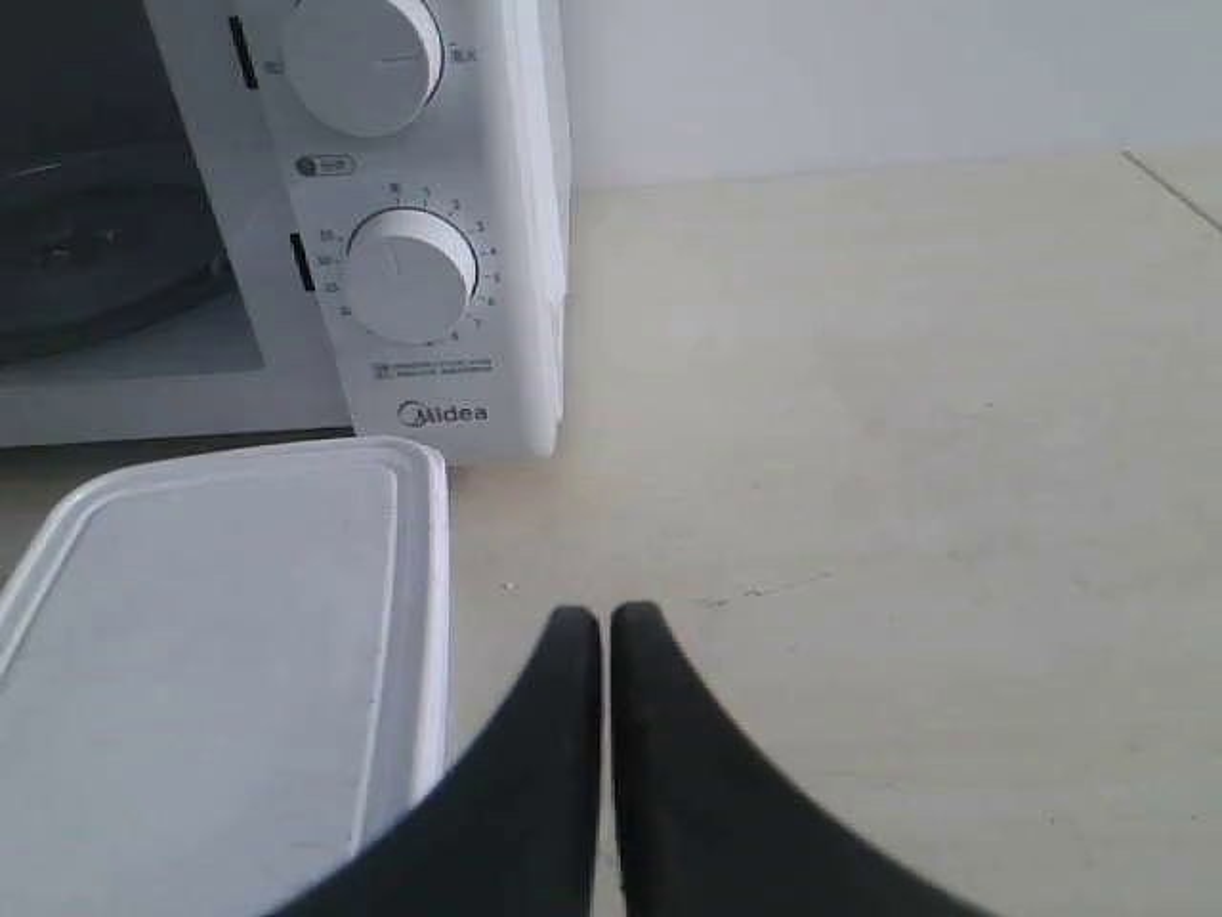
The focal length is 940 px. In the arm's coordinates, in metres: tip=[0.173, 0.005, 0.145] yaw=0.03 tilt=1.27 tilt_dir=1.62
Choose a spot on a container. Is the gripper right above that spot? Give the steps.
Container: at (212, 652)
Where the gripper would land: below the image
Gap right in the image ≈ -0.117 m
Gap up in the image ≈ 0.100 m
Image right, in the arm's axes = (cos(yaw), sin(yaw)) = (cos(0.03), sin(0.03)) = (1.000, 0.030)
Image up, in the arm's axes = (-sin(yaw), cos(yaw)) = (-0.030, 1.000)
Move = gap right × image right + gap up × image up = -0.117 × (1.000, 0.030) + 0.100 × (-0.030, 1.000) = (-0.120, 0.096) m
New position = tip + move = (0.173, 0.005) + (-0.120, 0.096) = (0.053, 0.101) m
Distance to move = √((-0.120)² + 0.096²) = 0.154 m
Lined up (within 0.02 m)? 0.154 ≥ 0.02, so no
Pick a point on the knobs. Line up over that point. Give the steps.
Knobs: at (411, 274)
Where the gripper would land: below the image
Gap right in the image ≈ -0.069 m
Gap up in the image ≈ 0.213 m
Image right, in the arm's axes = (cos(yaw), sin(yaw)) = (cos(0.03), sin(0.03)) = (1.000, 0.030)
Image up, in the arm's axes = (-sin(yaw), cos(yaw)) = (-0.030, 1.000)
Move = gap right × image right + gap up × image up = -0.069 × (1.000, 0.030) + 0.213 × (-0.030, 1.000) = (-0.075, 0.211) m
New position = tip + move = (0.173, 0.005) + (-0.075, 0.211) = (0.098, 0.216) m
Distance to move = √((-0.075)² + 0.211²) = 0.224 m
Lined up to begin with (within 0.02 m)? 0.224 ≥ 0.02, so no
